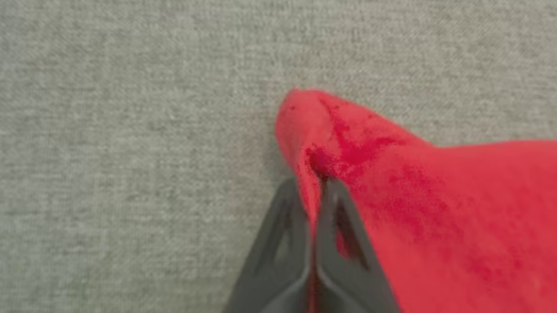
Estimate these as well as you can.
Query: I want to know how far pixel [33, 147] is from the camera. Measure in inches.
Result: 4 inches.
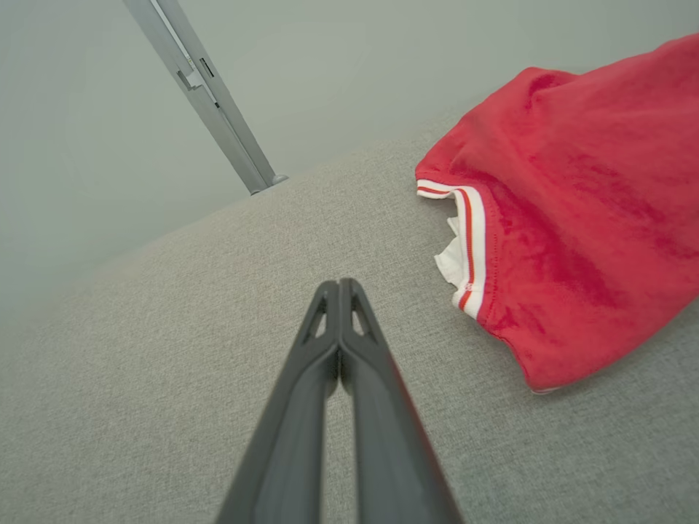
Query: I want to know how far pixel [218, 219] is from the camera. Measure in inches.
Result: 18 inches.
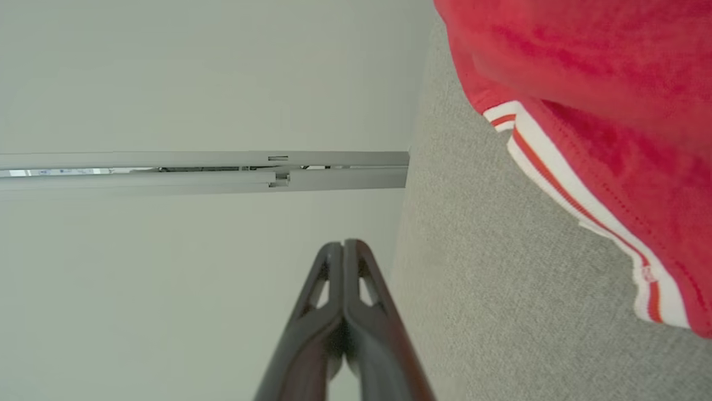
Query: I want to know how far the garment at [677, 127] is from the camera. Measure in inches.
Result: 4 inches.
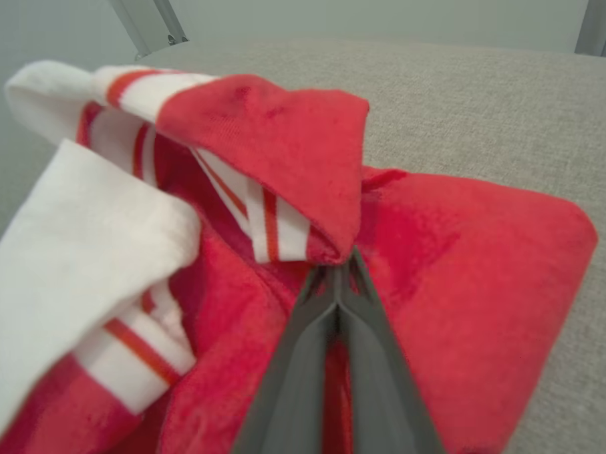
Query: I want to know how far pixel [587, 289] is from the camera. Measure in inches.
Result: 4 inches.
